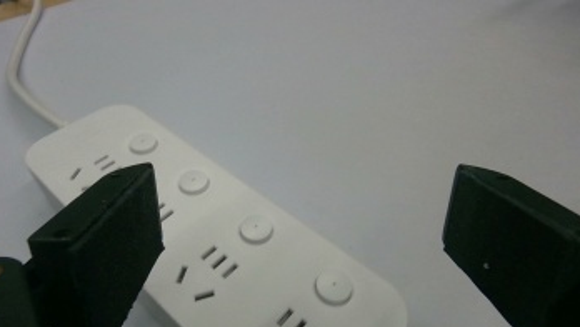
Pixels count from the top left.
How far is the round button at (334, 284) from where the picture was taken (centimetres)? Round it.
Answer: approx. 14 centimetres
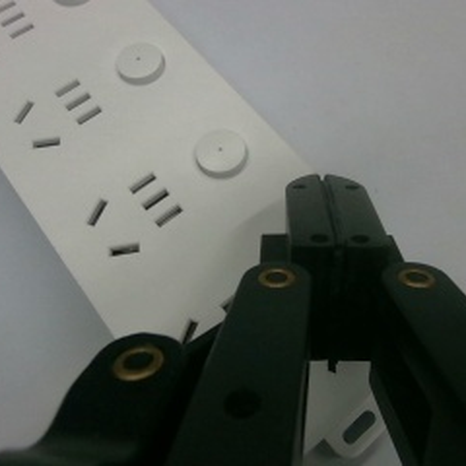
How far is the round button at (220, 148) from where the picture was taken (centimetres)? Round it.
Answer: approx. 12 centimetres
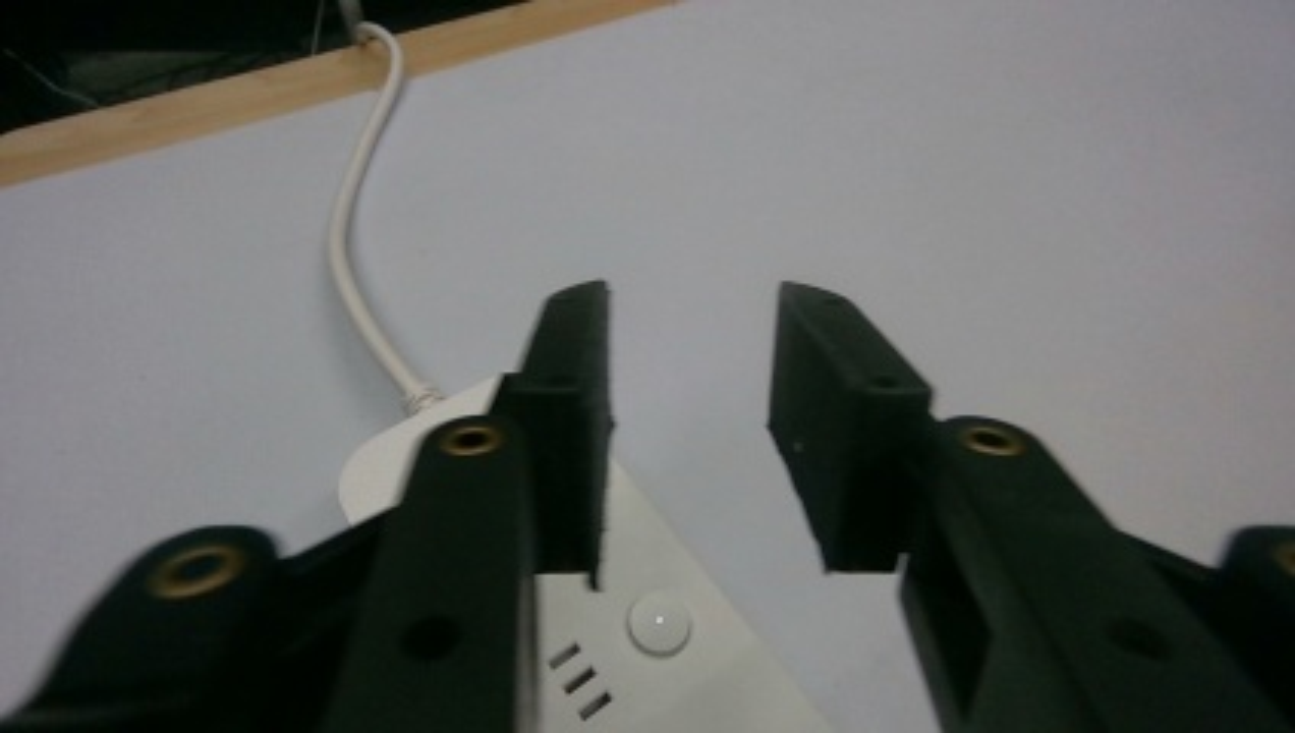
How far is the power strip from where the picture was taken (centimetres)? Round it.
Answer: approx. 15 centimetres
